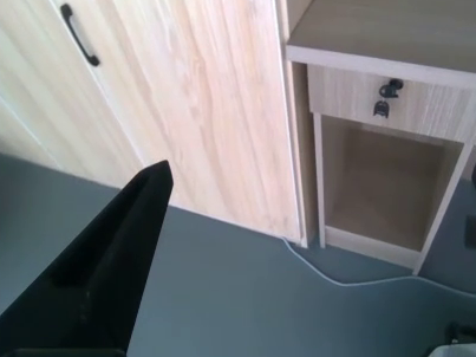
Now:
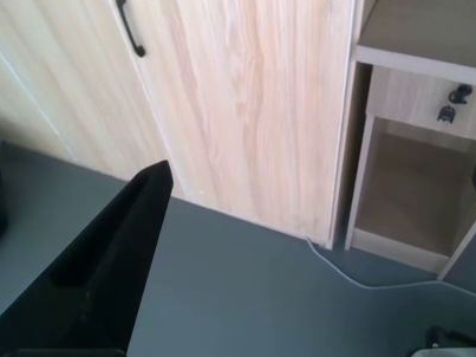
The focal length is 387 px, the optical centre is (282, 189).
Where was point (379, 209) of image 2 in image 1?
[351, 206]
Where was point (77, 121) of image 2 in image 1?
[54, 130]
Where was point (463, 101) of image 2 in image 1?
[394, 95]
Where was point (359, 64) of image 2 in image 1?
[294, 63]
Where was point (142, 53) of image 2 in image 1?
[96, 63]
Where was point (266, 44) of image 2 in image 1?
[204, 48]
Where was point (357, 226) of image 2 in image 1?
[328, 224]
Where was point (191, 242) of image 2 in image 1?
[172, 244]
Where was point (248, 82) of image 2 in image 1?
[195, 85]
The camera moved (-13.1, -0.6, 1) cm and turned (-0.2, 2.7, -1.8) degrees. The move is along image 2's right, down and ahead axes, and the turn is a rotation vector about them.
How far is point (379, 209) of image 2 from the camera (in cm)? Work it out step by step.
Same point in image 1: (351, 206)
Lens distortion: small
With the camera's turn undone = (351, 206) rotated by (0.2, -2.7, 1.8) degrees = (332, 206)
Shift in x = 332 - 379 = -47 px
Pixels from centre = 332 - 282 = 50 px
Depth = (focal length * move right - pixels from centre * move ahead) / shift = (387 * (-13.1) - 50 * 1) / (-47) = (-5069.7 - 50) / (-47) = -5119.7 / (-47) = 108.9 cm
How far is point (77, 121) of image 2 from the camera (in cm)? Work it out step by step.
Same point in image 1: (54, 130)
Lens distortion: small
With the camera's turn undone = (54, 130) rotated by (0.2, -2.7, 1.8) degrees = (31, 119)
Shift in x = 31 - 77 = -46 px
Pixels from centre = 31 - 282 = -251 px
Depth = (focal length * move right - pixels from centre * move ahead) / shift = (387 * (-13.1) - (-251) * 1) / (-46) = (-5069.7 - (-251)) / (-46) = -4818.7 / (-46) = 104.8 cm
